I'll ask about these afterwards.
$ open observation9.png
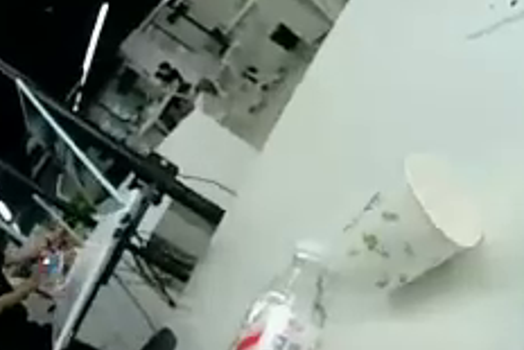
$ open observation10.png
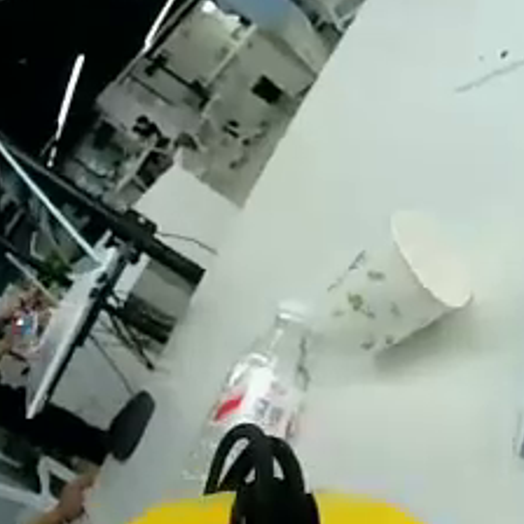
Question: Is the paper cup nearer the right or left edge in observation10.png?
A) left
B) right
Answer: B

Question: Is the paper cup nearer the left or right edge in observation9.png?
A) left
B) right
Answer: B

